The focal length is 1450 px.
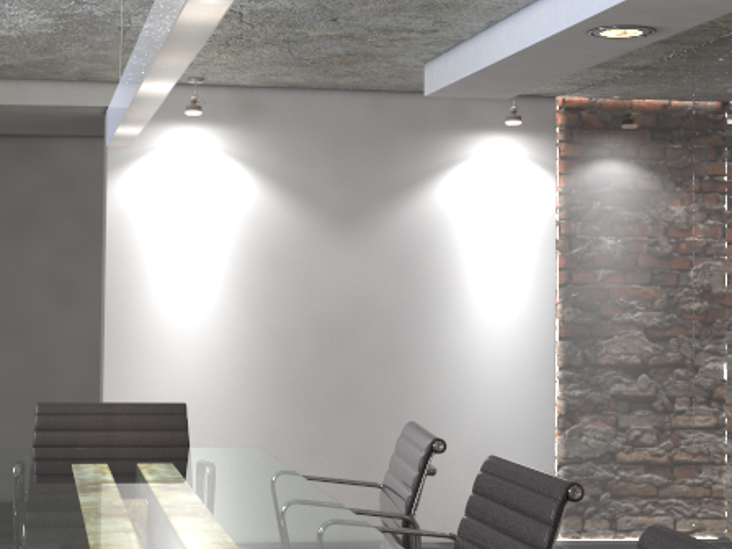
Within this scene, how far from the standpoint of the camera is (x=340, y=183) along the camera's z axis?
6887mm

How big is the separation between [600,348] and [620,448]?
1.55 ft

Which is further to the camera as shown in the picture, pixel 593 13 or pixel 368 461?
pixel 368 461

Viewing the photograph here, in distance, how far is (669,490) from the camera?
19.3 ft

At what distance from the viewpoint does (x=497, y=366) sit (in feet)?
23.2

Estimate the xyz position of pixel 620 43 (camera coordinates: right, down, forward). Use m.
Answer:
(0.82, -0.76, 4.78)

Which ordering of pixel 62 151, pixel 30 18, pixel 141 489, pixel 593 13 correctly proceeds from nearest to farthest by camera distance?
pixel 141 489, pixel 593 13, pixel 30 18, pixel 62 151

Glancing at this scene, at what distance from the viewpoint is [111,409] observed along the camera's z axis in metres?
4.50

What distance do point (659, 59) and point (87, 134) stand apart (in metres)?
3.35

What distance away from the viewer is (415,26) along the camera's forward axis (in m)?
5.24

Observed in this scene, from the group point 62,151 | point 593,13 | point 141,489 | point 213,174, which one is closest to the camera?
point 141,489

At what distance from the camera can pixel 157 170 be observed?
6690 millimetres

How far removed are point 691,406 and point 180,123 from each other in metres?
2.64

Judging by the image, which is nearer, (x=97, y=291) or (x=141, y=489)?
(x=141, y=489)

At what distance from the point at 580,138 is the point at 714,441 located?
1840mm

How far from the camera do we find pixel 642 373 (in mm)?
6131

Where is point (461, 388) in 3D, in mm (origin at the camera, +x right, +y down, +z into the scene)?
(453, 542, 7016)

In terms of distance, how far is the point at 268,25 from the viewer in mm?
5196

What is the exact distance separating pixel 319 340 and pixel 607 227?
4.69ft

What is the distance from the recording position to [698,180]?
18.5 feet

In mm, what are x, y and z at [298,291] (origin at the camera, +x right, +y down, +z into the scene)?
(-322, 80, 6840)

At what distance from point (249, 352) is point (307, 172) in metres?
0.89
